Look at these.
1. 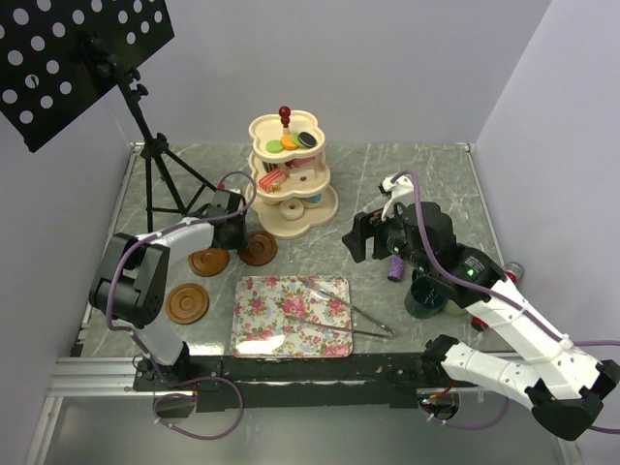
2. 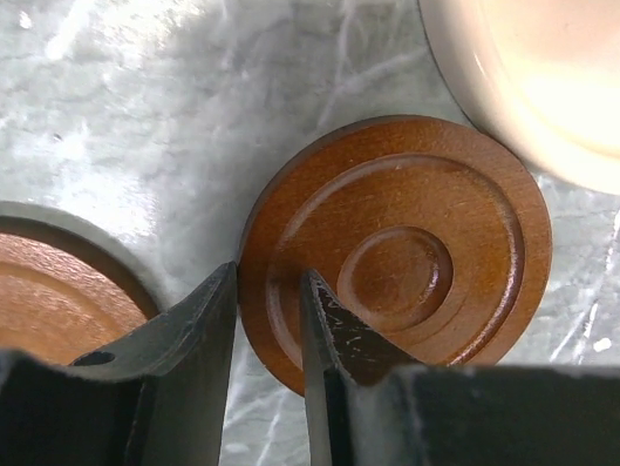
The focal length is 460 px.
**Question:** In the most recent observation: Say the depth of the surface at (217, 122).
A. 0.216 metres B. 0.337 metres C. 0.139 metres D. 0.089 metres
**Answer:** C

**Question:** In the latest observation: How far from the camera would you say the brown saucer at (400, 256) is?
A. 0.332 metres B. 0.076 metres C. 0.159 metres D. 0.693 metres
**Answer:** C

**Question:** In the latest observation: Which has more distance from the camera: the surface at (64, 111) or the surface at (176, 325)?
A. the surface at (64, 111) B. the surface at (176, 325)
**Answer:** A

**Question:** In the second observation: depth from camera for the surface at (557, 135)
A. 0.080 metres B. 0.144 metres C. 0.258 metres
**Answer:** B

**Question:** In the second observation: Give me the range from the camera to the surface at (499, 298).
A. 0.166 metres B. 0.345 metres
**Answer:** A

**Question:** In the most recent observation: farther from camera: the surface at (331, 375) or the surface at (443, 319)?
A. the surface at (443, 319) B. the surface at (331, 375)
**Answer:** A

